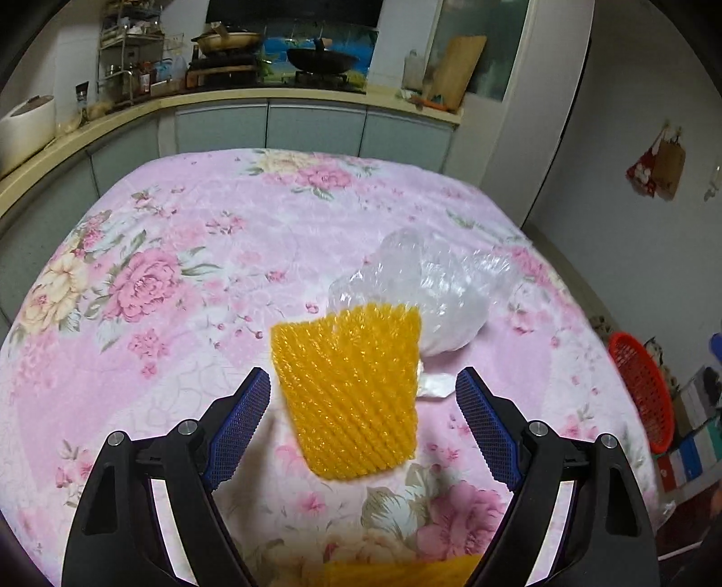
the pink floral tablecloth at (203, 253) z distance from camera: 21.6 centimetres
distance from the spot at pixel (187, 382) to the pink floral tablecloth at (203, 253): 12.4 centimetres
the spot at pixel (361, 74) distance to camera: 112.8 centimetres
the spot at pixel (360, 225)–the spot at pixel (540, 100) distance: 94.6 centimetres
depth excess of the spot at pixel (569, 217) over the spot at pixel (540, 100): 107.1 centimetres
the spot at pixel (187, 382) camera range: 13.9 centimetres
